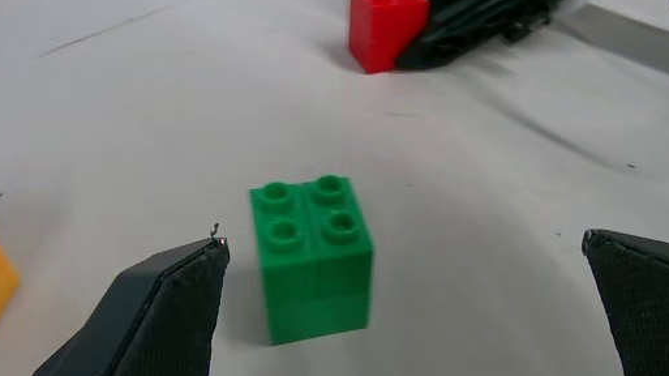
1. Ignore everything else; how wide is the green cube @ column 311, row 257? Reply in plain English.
About 3.0 cm across.
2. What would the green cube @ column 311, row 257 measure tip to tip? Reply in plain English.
Roughly 4.7 cm.
